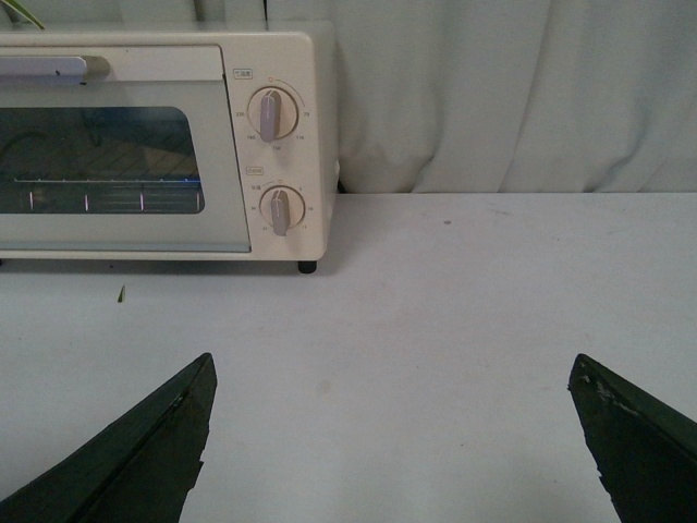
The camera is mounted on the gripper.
**Question:** Camera distance of point (332, 123)? Roughly is fine.
**Answer:** Estimated at 436 mm.

**Question:** Camera distance of point (315, 68)? Roughly is fine.
**Answer:** Estimated at 299 mm.

**Question:** Camera distance of point (241, 134)? Roughly is fine.
**Answer:** Estimated at 321 mm.

**Question:** Camera distance of point (98, 463)? Roughly is fine.
**Answer:** Estimated at 66 mm.

